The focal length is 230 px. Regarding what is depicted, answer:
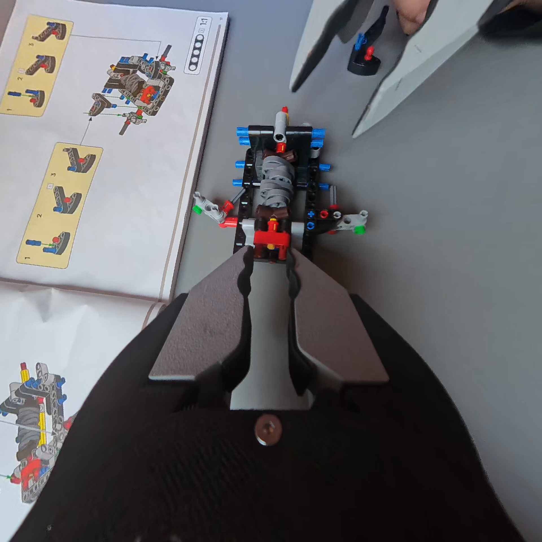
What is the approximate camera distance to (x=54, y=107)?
0.191 m

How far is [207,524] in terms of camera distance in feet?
0.125

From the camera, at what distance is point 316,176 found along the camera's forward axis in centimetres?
16.2

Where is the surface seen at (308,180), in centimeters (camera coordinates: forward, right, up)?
(16.1, 2.7, 6.4)

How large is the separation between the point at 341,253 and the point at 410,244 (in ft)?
0.166

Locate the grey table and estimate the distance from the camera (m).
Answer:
[440, 293], 0.160 m

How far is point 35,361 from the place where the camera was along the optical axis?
0.484 ft

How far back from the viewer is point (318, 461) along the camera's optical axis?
0.045 meters

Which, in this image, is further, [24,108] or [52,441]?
[24,108]

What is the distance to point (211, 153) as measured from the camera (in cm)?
18.6

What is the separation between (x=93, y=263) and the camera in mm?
166

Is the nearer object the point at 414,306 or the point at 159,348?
the point at 159,348

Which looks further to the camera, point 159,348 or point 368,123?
point 368,123

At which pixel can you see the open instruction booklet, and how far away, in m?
[102, 146], 0.183 m

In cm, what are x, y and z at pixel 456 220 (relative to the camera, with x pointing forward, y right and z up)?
(16.9, 13.7, 3.8)

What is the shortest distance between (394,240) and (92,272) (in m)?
0.221

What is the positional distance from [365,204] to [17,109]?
11.75 inches

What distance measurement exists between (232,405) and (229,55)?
28.6cm

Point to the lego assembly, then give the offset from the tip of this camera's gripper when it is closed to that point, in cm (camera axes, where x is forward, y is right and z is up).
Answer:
(275, 187), offset (-0.7, 0.3, 3.8)

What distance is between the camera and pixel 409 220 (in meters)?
0.170
